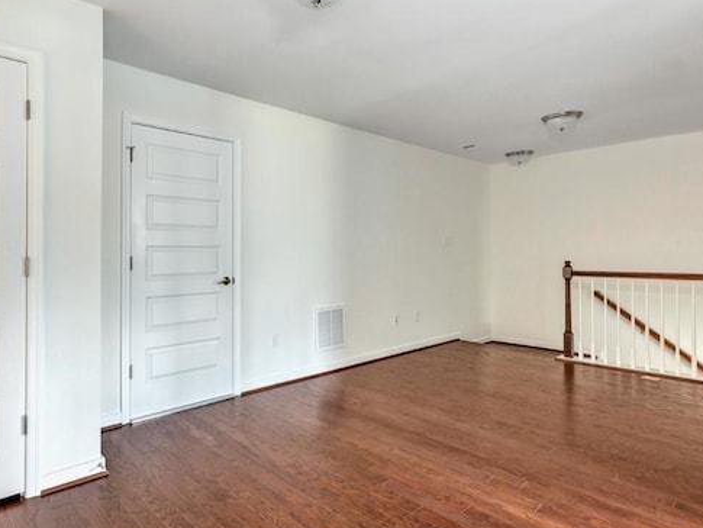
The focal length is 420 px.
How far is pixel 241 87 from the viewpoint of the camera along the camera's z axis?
3253mm

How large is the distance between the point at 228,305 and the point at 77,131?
176 cm

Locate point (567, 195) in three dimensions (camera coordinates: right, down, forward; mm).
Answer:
(2797, -917, 5850)

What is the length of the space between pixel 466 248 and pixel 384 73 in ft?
11.7

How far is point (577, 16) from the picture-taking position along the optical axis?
2.41m

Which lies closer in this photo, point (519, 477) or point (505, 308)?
point (519, 477)

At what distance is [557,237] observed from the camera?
19.6ft

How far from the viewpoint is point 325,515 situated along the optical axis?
198 centimetres

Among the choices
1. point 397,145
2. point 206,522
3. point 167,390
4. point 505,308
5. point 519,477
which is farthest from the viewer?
point 505,308

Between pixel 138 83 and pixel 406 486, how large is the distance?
309cm

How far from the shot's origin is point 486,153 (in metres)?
5.71

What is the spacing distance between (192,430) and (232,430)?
0.28 meters

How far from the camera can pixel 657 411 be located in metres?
3.51

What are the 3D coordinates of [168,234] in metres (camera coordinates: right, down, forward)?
(-1.38, -0.23, 3.04)

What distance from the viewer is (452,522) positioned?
6.51ft

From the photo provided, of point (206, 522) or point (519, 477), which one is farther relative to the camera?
point (519, 477)

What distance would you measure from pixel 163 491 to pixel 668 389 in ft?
13.8

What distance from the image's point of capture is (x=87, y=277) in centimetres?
212

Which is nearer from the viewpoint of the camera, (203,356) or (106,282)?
(106,282)

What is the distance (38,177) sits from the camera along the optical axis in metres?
1.93

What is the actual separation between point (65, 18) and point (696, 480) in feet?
13.4

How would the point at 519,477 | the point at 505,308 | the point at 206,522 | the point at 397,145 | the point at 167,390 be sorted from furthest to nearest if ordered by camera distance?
the point at 505,308 → the point at 397,145 → the point at 167,390 → the point at 519,477 → the point at 206,522

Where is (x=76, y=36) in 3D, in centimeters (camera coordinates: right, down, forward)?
(-146, -120, 205)
